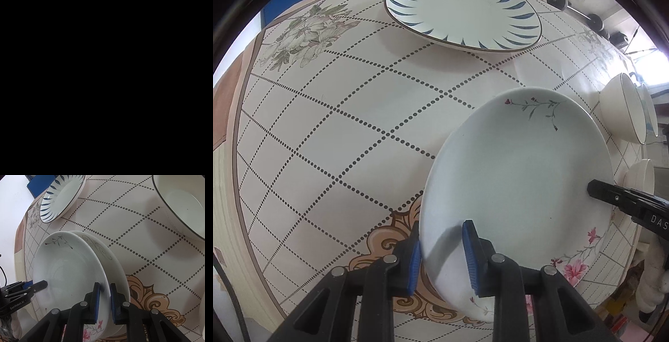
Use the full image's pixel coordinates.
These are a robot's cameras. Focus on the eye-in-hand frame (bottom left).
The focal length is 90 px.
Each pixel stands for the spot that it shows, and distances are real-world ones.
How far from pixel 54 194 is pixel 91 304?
0.309 m

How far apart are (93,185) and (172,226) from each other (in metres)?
0.169

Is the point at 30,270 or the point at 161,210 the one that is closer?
the point at 161,210

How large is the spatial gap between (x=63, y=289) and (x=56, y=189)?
0.285 metres

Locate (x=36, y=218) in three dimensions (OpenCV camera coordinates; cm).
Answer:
(-26.7, -16.4, 28.4)

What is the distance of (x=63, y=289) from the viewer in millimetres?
158

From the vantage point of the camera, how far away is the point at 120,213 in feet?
0.438

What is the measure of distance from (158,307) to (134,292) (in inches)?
1.91

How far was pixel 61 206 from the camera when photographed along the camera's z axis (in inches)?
7.87

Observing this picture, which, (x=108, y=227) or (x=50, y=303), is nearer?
(x=108, y=227)

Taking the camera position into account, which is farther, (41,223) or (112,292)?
(41,223)

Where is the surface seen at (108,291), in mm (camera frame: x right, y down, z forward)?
(6, 32, 89)

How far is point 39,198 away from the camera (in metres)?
0.284

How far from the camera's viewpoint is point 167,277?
0.105 meters

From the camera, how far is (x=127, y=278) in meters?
0.133

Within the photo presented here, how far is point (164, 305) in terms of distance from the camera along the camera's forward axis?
4.15 inches

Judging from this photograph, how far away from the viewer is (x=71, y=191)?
0.185 meters
